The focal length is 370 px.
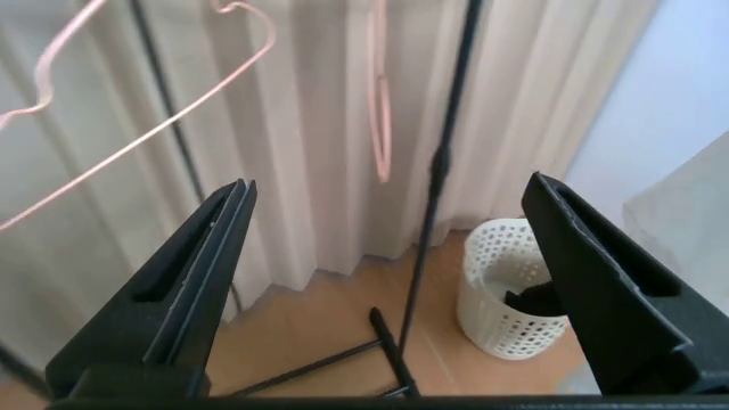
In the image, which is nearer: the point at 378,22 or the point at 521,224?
the point at 378,22

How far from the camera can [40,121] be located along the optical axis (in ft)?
2.306

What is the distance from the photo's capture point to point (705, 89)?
1075 mm

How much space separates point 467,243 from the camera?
115.2 centimetres

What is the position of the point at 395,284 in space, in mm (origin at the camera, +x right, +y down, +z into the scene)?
(135, 303, 1418)

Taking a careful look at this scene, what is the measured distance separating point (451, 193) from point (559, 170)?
541 mm

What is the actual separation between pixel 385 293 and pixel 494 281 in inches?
16.35

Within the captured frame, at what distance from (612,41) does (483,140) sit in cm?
49.8

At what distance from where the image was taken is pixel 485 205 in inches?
59.69

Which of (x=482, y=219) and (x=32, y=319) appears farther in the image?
(x=482, y=219)

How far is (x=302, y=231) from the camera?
47.36 inches

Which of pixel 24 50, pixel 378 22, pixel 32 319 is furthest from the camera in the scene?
pixel 32 319

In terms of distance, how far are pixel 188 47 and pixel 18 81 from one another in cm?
28.6

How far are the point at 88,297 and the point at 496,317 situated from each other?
1133mm

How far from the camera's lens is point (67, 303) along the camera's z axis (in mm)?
1018

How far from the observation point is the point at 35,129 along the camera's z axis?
0.724 metres

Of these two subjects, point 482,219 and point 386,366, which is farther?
point 482,219

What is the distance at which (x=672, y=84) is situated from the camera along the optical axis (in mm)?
1143

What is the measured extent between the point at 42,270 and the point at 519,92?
1.409m

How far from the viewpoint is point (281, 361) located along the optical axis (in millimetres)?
1184

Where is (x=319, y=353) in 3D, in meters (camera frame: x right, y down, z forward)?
(-0.133, 0.487, 1.211)

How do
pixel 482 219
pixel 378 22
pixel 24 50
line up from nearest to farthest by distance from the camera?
pixel 24 50 → pixel 378 22 → pixel 482 219

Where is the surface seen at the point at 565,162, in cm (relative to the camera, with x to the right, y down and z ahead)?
(83.8, -17.3, 151.1)
